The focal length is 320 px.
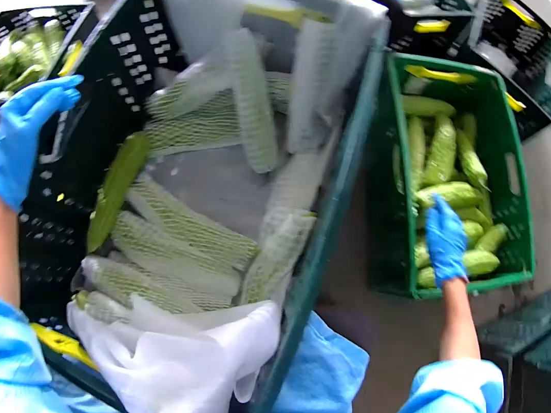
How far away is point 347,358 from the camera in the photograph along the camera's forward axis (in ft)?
1.368

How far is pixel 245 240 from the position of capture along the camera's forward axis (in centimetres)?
55.6

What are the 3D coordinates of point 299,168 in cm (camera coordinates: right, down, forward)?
(4.5, -7.1, 59.0)

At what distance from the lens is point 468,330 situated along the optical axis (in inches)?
16.37

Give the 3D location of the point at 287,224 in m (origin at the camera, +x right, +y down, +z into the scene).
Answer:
(0.019, 0.029, 0.515)

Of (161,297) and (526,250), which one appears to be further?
(526,250)

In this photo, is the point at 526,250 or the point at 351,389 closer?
the point at 351,389

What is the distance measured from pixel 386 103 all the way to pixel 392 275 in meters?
0.456

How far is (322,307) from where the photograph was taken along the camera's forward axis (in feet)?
3.314

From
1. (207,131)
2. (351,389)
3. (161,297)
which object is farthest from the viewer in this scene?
(207,131)

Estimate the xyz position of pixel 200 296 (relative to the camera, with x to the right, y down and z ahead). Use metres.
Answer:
(-0.130, 0.159, 0.530)

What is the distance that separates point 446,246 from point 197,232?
43.9 centimetres

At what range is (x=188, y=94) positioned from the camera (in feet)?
1.786

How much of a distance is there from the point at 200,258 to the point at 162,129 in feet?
0.842

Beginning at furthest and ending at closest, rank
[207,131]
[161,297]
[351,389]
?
[207,131] > [161,297] > [351,389]

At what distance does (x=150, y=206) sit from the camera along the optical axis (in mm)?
555

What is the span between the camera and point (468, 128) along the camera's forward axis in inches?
33.02

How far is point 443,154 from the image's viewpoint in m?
0.755

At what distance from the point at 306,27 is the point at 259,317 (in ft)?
1.366

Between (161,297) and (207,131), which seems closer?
(161,297)

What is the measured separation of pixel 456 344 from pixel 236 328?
35.0 centimetres

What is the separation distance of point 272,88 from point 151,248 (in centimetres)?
36.0

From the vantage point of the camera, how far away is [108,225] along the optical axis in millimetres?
521
